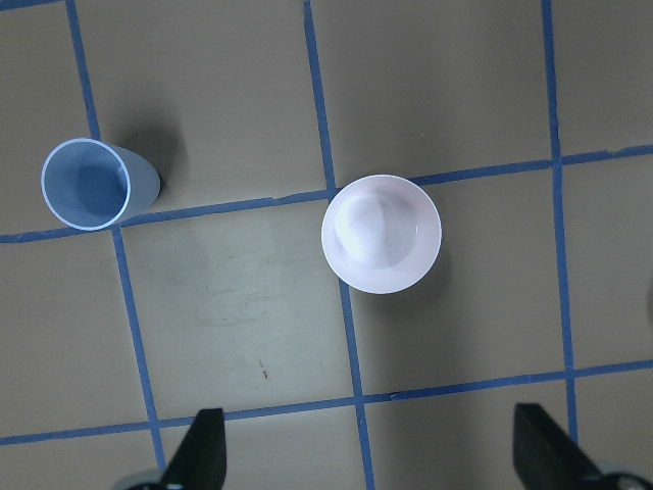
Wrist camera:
How far apart are the spot at x=30, y=146 and the spot at x=201, y=137 in real space, point to point (millimeters)? A rough figure will do. Reply in plain English.
The spot at x=201, y=137 lies at a distance from the spot at x=30, y=146 of about 186 millimeters.
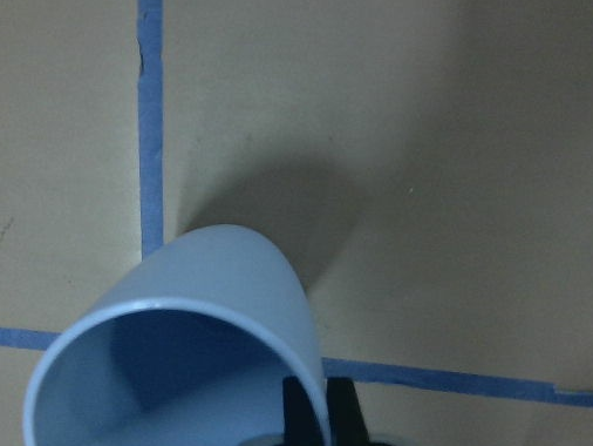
How far apart are the spot at x=408, y=132 and the spot at x=224, y=156 in real space, point to point (millimeters)? A rough figure will do. Reply in plain English.
The spot at x=224, y=156 lies at a distance from the spot at x=408, y=132 of about 80 millimeters.
